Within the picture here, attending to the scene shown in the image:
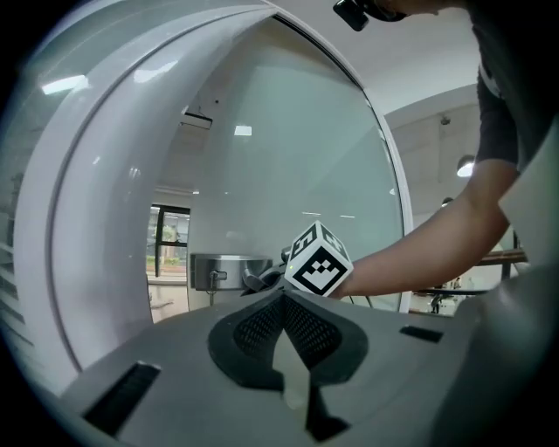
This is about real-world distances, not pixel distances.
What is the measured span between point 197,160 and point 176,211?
139.0cm

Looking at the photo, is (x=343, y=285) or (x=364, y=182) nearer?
(x=343, y=285)

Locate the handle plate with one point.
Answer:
(222, 267)

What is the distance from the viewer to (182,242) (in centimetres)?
285.1

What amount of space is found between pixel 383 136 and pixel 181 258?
161.73 inches

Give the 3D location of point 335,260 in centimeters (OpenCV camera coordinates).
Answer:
(6.5, 4.3, 14.5)

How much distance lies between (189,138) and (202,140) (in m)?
0.30

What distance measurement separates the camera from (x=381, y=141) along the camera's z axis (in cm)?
61.1

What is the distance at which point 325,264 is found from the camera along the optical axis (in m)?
0.15

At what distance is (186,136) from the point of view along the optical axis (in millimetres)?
2349

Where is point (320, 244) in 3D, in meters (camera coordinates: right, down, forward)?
(0.045, 0.023, 0.143)

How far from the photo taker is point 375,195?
1.942 feet

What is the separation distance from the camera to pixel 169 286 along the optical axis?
7.508ft

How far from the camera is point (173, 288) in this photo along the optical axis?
2.23 metres

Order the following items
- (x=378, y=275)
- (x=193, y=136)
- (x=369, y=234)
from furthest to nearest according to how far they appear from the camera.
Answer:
(x=193, y=136)
(x=369, y=234)
(x=378, y=275)

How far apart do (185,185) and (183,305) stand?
2516 millimetres

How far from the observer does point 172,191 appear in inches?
92.95

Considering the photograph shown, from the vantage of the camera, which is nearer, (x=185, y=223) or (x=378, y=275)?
(x=378, y=275)
